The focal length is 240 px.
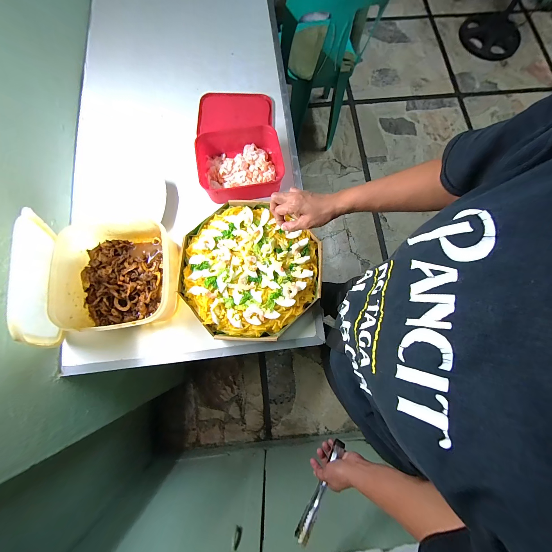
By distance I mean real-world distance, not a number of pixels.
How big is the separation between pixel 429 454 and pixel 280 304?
13.37 inches

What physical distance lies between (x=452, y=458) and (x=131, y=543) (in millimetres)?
778

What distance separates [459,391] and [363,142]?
163.1 centimetres

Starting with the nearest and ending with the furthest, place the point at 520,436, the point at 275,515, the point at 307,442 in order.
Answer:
the point at 520,436
the point at 275,515
the point at 307,442

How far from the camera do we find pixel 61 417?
0.48m

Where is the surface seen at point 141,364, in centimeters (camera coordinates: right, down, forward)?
(-28.4, 18.8, 50.2)

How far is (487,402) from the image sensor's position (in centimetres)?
15.3

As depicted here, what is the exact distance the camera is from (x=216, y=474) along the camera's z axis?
87.9 cm

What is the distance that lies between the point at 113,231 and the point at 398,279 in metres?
0.55

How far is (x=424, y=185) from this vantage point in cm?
35.4

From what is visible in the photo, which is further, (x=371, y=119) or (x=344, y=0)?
(x=371, y=119)

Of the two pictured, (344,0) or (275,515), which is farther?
(344,0)

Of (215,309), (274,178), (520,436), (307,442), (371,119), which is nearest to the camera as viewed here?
(520,436)

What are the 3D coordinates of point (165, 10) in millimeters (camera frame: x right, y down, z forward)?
(-355, -849, 761)

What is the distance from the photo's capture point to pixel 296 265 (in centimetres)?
51.4

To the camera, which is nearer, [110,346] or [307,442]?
[110,346]

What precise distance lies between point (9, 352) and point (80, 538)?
0.65 meters

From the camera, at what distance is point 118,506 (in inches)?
30.54

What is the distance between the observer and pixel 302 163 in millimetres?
1449

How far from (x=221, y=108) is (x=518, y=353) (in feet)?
2.52

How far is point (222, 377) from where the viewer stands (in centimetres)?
115.1

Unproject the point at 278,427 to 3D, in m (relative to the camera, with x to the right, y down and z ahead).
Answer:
(0.012, 0.715, 1.121)

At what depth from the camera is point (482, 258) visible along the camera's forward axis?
18.2 centimetres
